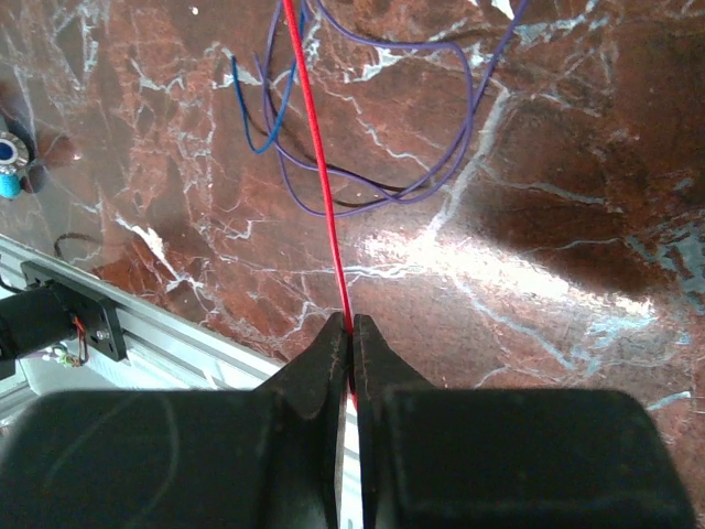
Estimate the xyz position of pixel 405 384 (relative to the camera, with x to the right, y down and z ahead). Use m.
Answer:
(0.010, 0.022, 0.084)

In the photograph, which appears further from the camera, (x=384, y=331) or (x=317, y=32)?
(x=384, y=331)

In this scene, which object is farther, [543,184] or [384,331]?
[384,331]

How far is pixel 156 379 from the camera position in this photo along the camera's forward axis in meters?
0.402

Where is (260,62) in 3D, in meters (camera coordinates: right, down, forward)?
(-0.046, -0.100, 0.209)

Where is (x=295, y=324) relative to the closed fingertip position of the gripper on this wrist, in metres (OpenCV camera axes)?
(-0.030, 0.016, 0.114)

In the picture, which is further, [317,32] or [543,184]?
[317,32]

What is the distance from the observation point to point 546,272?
0.163 meters

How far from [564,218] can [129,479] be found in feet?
0.513

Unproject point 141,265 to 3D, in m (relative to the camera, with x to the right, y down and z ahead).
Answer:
(-0.175, -0.002, 0.353)

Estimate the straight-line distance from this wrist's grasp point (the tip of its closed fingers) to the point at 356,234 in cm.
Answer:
7.1

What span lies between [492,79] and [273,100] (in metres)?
0.109

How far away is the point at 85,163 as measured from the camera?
1.147 feet

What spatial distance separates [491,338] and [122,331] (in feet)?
1.227

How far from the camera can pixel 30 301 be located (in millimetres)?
425

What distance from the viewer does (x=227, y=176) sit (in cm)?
25.2

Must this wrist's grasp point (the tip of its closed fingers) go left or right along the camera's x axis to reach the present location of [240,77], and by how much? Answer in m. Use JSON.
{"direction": "left", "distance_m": 0.053}

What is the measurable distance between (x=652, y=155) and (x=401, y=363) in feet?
0.346

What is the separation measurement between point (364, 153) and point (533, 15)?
0.083m

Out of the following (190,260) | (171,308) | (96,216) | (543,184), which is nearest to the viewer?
(543,184)

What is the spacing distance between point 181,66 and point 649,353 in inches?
10.44

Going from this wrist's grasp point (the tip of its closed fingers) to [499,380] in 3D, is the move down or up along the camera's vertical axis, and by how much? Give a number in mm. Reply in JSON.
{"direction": "down", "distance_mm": 32}

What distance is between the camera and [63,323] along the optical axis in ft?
1.434

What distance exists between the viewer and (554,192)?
0.152m

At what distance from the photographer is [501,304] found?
0.587 ft

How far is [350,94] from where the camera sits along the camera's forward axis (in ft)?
0.612

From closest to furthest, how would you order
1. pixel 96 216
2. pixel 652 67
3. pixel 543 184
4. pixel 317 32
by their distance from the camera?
pixel 652 67, pixel 543 184, pixel 317 32, pixel 96 216
